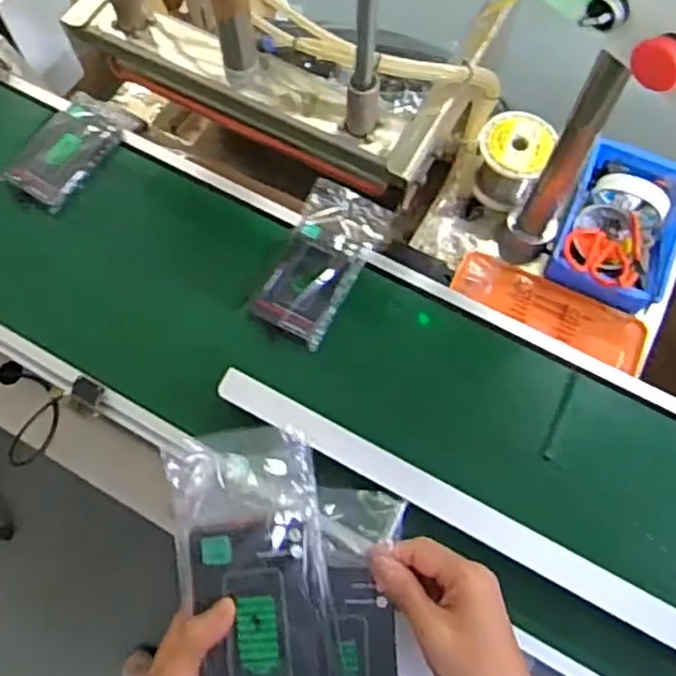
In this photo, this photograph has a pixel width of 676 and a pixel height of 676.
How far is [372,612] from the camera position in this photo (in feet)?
1.598

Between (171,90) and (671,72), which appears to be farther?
(171,90)

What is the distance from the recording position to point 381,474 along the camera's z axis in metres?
0.672

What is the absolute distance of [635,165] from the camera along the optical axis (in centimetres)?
86.7

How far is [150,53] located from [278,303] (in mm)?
291

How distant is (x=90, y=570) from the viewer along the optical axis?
170.2 centimetres

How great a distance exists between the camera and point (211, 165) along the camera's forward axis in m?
0.829

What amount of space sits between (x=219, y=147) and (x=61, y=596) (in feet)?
3.968

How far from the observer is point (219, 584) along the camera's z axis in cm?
46.0

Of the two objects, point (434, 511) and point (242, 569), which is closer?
point (242, 569)

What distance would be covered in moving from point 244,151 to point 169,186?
0.245m

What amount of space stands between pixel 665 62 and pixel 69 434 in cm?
70.3

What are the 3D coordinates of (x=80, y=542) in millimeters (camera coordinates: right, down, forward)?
(-613, 477, 1692)

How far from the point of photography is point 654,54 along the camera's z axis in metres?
0.454

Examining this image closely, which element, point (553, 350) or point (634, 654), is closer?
point (634, 654)

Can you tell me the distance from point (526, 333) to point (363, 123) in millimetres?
320

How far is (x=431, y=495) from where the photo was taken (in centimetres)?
66.2

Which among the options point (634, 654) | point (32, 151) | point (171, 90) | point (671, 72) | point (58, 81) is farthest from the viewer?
point (58, 81)

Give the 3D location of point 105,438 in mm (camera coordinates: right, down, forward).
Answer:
(-271, 113, 815)

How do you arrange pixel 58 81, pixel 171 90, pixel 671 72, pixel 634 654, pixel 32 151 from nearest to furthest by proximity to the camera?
pixel 671 72 → pixel 634 654 → pixel 171 90 → pixel 32 151 → pixel 58 81

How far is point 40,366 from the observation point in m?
0.748

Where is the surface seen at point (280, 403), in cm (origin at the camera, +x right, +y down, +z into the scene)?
(-5.8, 6.1, 69.1)

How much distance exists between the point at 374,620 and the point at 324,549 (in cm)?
5.8
